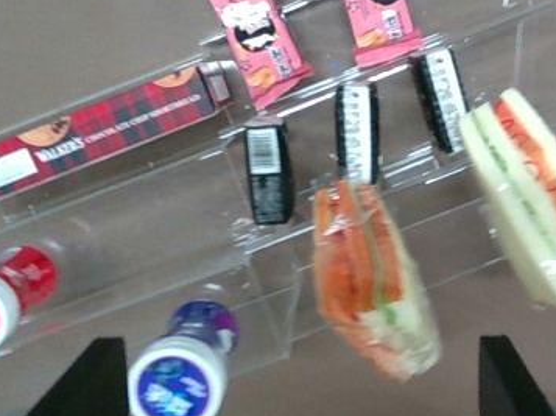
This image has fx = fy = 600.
- If this photo were rotated a quarter turn clockwise, which part would the sandwich end up in, bottom or top?
- bottom
- To slide the orange-striped wedge away from the sandwich, which way should I push it, right or left, from the camera's view?
- left
- For the orange-striped wedge to be deleted by the crop, which half of the frame should be trimmed off, left or right?
- right
